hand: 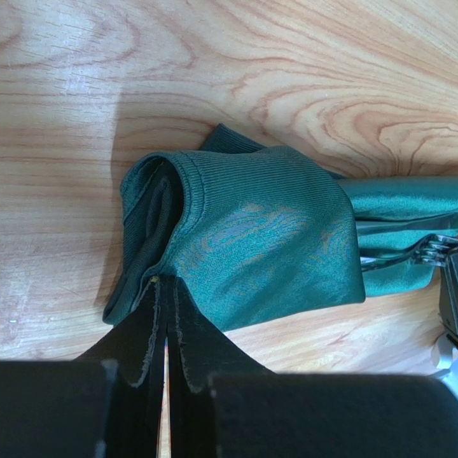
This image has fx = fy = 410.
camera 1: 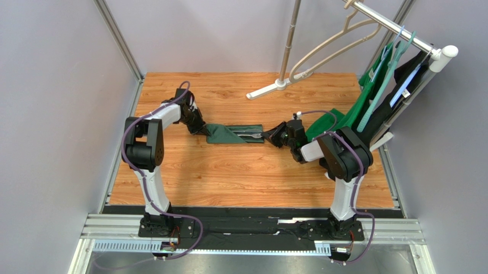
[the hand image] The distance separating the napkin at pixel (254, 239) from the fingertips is 3.5cm.
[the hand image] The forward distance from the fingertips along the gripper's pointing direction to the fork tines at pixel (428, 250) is 8.1cm.
